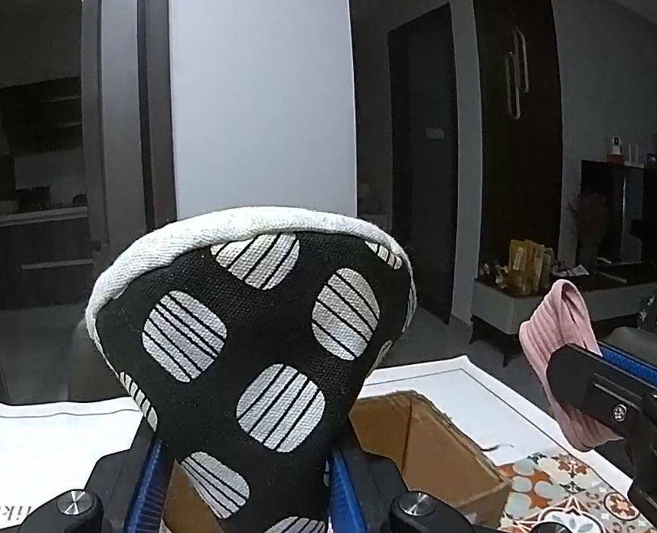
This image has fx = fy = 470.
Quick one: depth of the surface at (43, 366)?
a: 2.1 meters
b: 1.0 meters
a
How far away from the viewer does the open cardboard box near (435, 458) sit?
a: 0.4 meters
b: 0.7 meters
a
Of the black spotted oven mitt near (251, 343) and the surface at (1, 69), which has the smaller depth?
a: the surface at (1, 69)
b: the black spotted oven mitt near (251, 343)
b
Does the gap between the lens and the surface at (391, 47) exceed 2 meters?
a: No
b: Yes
b
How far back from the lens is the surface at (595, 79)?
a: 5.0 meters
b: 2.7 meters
b
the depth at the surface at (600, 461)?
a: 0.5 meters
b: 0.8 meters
a
